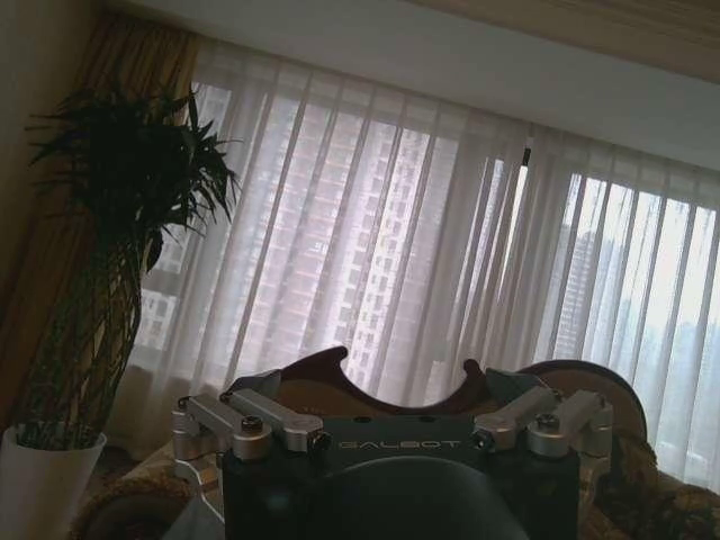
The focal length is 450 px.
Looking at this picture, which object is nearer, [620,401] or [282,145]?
[620,401]

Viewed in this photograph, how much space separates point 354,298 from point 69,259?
1.498 m

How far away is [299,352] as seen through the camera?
2.412 meters

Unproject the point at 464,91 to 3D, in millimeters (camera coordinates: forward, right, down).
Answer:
(2310, 537, -959)

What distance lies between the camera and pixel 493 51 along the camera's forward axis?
189.1cm

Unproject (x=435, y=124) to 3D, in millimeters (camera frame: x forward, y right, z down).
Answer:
(2584, 435, -880)

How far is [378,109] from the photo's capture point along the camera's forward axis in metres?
2.569

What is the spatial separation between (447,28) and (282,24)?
0.797 meters

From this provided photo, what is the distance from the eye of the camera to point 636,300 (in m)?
2.582

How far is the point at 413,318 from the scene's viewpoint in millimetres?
2487

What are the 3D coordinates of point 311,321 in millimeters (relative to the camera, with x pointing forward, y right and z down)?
(2453, -277, 254)

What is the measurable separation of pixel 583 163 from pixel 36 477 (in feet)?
9.919

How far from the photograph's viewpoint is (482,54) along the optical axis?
6.329 feet

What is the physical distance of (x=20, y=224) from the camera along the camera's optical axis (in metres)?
2.235

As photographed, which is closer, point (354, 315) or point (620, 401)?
point (620, 401)

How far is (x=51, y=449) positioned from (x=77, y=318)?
486 millimetres

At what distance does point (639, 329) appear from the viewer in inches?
100.99

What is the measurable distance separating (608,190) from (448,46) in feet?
4.568

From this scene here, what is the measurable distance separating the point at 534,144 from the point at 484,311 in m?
1.046

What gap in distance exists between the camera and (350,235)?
2504 mm

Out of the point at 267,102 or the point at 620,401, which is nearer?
the point at 620,401
